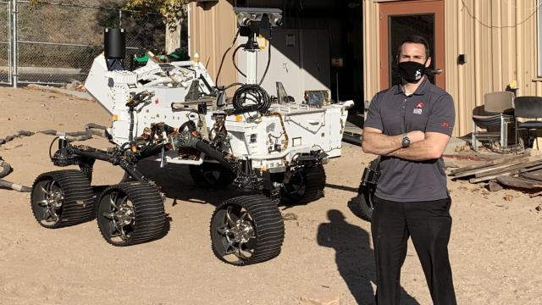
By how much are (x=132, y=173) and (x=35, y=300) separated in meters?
2.69

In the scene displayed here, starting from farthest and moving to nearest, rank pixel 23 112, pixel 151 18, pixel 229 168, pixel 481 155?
pixel 151 18 → pixel 23 112 → pixel 481 155 → pixel 229 168

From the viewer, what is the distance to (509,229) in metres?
8.85

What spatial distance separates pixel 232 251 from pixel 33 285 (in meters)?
1.83

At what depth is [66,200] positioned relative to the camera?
9047 mm

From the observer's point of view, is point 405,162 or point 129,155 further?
point 129,155

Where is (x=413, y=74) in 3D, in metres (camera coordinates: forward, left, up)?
(5.19, -0.87, 0.47)

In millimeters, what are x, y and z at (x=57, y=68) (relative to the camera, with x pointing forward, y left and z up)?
(31906, 8029, 3164)

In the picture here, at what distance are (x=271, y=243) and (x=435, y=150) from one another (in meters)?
2.81

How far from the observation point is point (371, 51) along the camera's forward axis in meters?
15.8

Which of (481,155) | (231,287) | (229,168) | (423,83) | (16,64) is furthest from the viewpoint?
(16,64)

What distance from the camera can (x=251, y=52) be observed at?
881 cm

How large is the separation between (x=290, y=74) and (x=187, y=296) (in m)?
13.2

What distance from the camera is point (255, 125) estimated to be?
8.23 meters

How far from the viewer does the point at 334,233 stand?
8977 mm

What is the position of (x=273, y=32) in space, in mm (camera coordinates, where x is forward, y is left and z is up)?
(19234, -67, 2712)

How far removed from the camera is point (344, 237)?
28.9ft

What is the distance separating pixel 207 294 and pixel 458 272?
2.19m

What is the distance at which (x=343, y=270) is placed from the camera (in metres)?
7.50

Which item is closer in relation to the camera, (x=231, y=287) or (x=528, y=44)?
(x=231, y=287)

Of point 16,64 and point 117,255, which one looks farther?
point 16,64

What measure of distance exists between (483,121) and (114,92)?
6.70 meters

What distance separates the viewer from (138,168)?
12.5m
